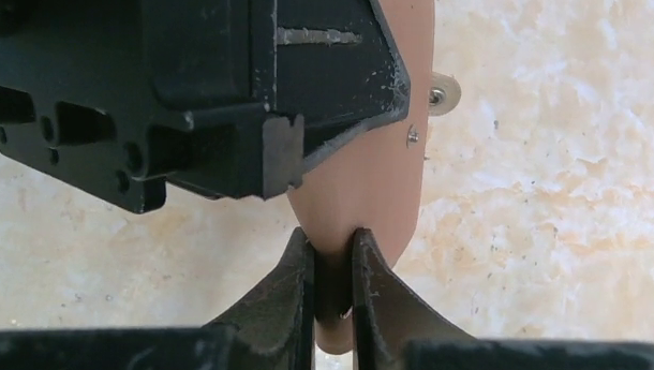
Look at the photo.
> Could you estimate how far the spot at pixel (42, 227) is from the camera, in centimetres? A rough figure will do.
24
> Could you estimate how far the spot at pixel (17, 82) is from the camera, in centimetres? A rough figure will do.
7
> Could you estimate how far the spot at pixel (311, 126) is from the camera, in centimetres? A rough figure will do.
10
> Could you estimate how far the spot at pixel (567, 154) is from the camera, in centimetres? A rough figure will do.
32
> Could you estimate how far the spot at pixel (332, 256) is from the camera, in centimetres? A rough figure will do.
13
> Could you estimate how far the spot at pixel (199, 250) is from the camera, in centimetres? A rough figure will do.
25
